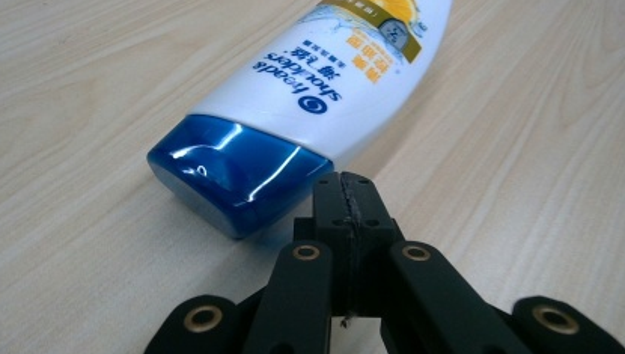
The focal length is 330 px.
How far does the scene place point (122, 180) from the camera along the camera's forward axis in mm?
133

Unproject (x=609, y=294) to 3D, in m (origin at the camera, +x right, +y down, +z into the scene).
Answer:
(0.118, 0.047, 0.129)

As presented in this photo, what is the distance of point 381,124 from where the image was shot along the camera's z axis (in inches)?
5.18

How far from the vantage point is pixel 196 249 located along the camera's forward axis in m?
0.123

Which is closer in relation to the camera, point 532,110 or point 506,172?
point 506,172

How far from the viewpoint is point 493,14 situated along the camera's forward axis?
213 millimetres

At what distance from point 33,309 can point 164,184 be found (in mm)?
58

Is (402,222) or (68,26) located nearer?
(402,222)

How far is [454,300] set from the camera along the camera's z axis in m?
0.056

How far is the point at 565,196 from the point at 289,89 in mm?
135

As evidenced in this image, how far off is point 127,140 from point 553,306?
0.154 m

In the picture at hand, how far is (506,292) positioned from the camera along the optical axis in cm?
12.6

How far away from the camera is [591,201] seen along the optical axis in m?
0.150

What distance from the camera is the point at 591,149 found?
16.4cm

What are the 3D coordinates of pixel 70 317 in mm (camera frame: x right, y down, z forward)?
(-81, 47, 108)

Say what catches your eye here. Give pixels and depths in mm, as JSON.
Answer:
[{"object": "blue cap", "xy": [235, 169], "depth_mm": 103}]

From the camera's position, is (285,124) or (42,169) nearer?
(285,124)

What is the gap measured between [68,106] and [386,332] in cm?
16.1
